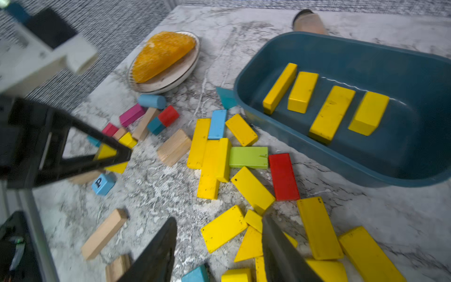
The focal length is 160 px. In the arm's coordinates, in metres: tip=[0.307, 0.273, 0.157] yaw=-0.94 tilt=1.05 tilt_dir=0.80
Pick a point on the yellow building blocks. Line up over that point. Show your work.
Yellow building blocks: pixel (208, 168)
Where the gripper would land: (247, 235)
Offset right in the image ≈ -0.056 m
Offset up in the image ≈ 0.089 m
Image right, in the arm's axes = (cos(yaw), sin(yaw)) = (cos(-0.94), sin(-0.94)) = (0.590, -0.808)
Image up, in the arm's axes = (-sin(yaw), cos(yaw)) = (0.808, 0.590)
Move = offset right * image right + offset up * image up = -0.056 * (0.590, -0.808) + 0.089 * (0.808, 0.590) = (0.039, 0.098) m
Target = tip + move = (0.307, 0.273) + (0.039, 0.098) = (0.346, 0.371) m
Distance to move = sqrt(0.039^2 + 0.098^2) = 0.105 m
Lined up before the move (within 0.02 m)? 0.105 >= 0.02, so no
